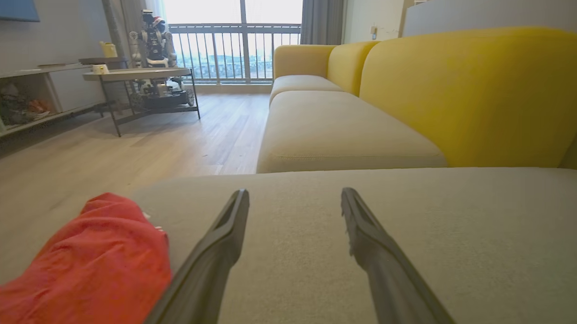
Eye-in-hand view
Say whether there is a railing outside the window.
Yes, there is.
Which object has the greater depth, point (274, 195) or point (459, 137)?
Point (459, 137)
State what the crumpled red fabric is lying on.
The red fabric is lying on the beige seat cushion.
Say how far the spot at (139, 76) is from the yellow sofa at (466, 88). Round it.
Roughly 183 cm
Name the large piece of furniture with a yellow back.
A sofa.
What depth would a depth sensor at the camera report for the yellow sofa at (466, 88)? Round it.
Roughly 61 cm
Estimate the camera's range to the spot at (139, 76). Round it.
Roughly 158 cm
